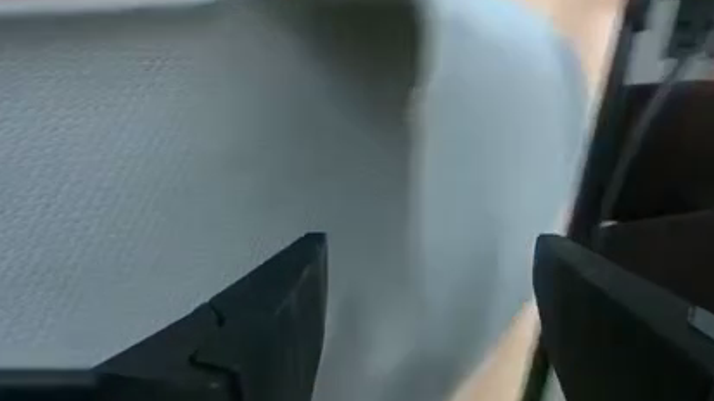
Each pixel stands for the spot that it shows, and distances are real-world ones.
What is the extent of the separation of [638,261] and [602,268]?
0.205 metres

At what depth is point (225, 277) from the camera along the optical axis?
0.457 feet

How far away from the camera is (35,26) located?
0.364ft

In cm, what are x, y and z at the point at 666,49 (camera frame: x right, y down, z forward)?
(15.8, -7.7, 27.1)

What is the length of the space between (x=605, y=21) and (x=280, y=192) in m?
0.197

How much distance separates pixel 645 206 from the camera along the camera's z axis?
0.890 feet

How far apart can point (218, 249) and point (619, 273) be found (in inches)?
3.58

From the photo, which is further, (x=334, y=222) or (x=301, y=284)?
(x=334, y=222)

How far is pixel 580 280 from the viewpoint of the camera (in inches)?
3.30

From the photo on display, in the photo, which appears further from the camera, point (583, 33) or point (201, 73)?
point (583, 33)

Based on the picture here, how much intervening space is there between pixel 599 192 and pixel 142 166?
0.707ft

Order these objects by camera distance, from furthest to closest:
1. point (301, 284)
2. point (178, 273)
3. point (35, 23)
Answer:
1. point (178, 273)
2. point (35, 23)
3. point (301, 284)

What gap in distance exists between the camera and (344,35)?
0.487 feet

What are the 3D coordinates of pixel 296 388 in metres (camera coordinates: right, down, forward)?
(-0.009, 0.027, 0.083)

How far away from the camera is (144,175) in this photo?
0.126m

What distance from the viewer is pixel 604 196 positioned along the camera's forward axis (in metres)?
0.269

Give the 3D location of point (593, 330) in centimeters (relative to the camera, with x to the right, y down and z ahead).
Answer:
(3.5, 1.9, 8.1)

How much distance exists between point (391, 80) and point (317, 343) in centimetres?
8.5

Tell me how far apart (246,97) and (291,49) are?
0.058 feet

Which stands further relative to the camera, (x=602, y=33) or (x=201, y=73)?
(x=602, y=33)

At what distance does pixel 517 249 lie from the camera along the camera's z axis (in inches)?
5.79

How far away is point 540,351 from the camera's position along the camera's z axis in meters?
0.258

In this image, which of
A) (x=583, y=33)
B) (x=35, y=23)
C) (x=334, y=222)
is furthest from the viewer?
(x=583, y=33)
